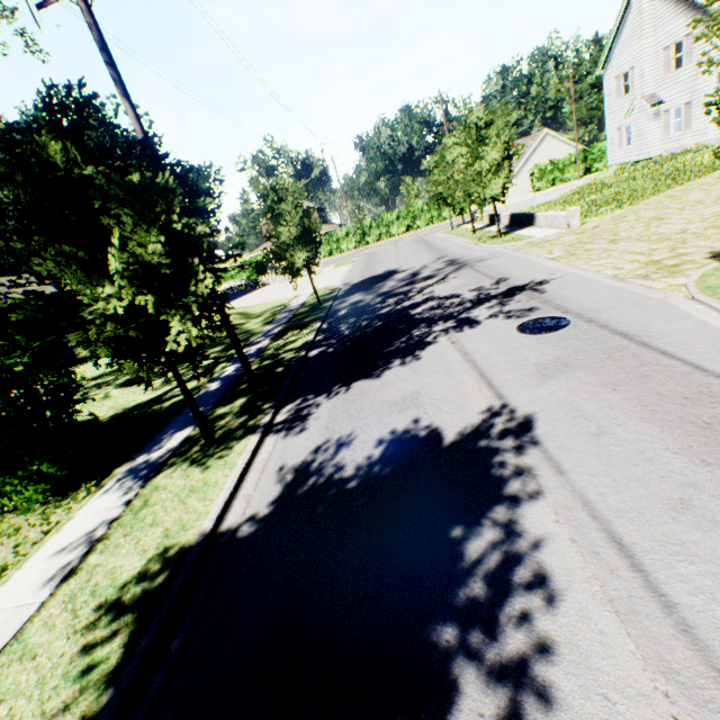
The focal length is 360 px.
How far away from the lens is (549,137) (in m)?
54.3

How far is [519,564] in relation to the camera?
343 cm

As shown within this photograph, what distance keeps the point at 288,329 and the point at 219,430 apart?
27.0 ft

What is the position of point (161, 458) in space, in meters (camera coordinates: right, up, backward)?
(-4.24, -2.10, -7.69)

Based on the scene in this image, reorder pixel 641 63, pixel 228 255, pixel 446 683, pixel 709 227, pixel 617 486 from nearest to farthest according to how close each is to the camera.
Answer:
pixel 446 683
pixel 617 486
pixel 228 255
pixel 709 227
pixel 641 63

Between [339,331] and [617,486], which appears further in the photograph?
[339,331]

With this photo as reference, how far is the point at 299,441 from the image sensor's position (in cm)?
681

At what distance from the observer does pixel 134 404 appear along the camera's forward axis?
12.1 metres

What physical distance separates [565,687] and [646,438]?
10.0 feet

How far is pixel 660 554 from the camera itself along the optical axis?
3.14m

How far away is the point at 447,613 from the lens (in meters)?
3.22

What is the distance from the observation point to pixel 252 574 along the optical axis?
429 centimetres

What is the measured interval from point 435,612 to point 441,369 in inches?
201

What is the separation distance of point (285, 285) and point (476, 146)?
64.1ft

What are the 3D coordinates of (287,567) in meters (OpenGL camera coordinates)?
(-0.85, -2.43, -4.22)

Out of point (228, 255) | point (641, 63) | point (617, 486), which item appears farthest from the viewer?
point (641, 63)

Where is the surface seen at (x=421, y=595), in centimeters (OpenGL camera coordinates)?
(59, -225, -344)

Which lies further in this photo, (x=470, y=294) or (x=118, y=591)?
(x=470, y=294)

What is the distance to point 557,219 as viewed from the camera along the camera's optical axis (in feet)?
61.4

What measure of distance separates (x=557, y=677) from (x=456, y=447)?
113 inches

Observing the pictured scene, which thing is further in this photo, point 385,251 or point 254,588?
point 385,251

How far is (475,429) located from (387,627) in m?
3.05

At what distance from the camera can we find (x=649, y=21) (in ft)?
75.6
